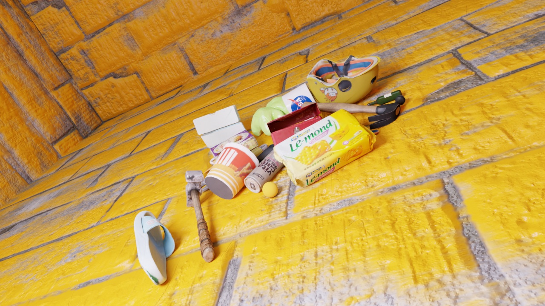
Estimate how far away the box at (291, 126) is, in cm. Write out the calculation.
Edges: (271, 136), (319, 109)
Real size parallel to the image plane ~ 16.1 cm
Size in the image = sqrt((319 - 271)**2 + (136 - 109)**2) = 55 px
Focal length ~ 390 px
Distance from the camera = focal length * real size / size in the image = 390 * 16.1 / 55 = 114.2 cm
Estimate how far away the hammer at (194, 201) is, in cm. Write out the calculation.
Edges: (192, 170), (205, 260)
Real size parallel to the image plane ~ 23.5 cm
Size in the image = sqrt((205 - 192)**2 + (260 - 170)**2) = 91 px
Distance from the camera = focal length * real size / size in the image = 390 * 23.5 / 91 = 100.7 cm
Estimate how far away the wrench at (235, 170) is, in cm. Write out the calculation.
Edges: (247, 148), (215, 194)
Real size parallel to the image plane ~ 18.1 cm
Size in the image = sqrt((247 - 215)**2 + (194 - 148)**2) = 56 px
Distance from the camera = focal length * real size / size in the image = 390 * 18.1 / 56 = 126.1 cm
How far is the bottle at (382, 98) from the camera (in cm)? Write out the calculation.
Edges: (367, 105), (401, 93)
Real size parallel to the image plane ~ 10.8 cm
Size in the image = sqrt((401 - 367)**2 + (105 - 93)**2) = 36 px
Distance from the camera = focal length * real size / size in the image = 390 * 10.8 / 36 = 117.0 cm
